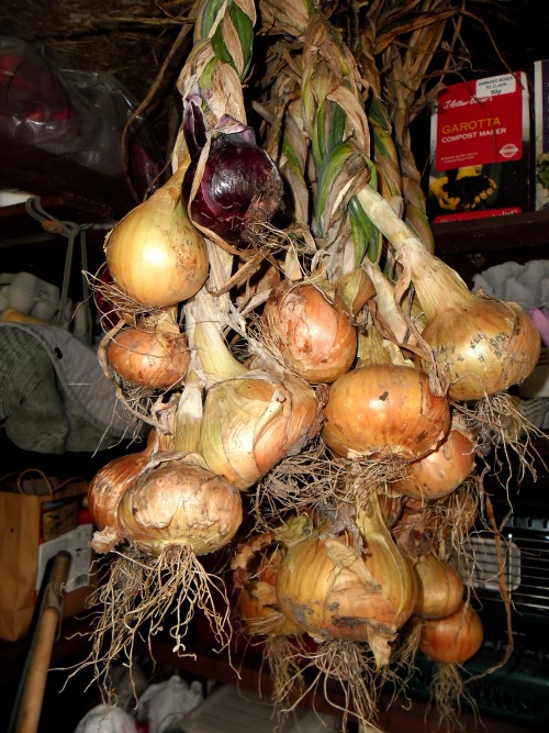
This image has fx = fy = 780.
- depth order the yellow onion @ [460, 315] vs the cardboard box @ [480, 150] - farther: the cardboard box
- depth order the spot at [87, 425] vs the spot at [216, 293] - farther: the spot at [87, 425]
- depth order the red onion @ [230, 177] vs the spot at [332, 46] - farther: the spot at [332, 46]
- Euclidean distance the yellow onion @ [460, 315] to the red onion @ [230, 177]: 0.175 m
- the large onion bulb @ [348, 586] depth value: 0.532 m
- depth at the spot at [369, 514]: 0.590 m
